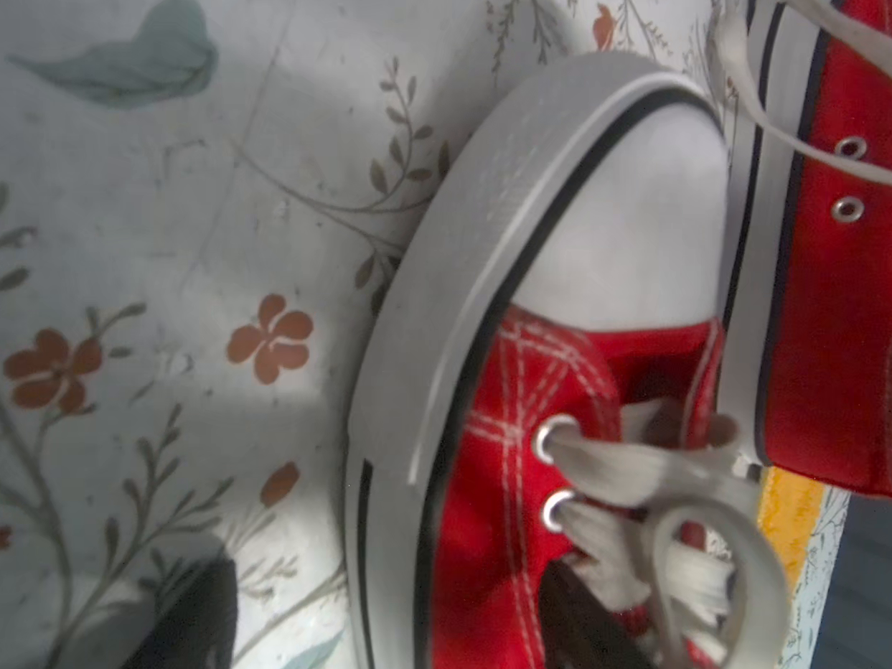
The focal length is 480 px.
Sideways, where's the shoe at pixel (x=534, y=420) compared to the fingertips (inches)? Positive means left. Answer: -1.1
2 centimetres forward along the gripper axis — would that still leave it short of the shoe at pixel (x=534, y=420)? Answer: no
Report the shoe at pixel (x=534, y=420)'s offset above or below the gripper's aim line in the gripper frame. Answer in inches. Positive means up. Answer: 1.2
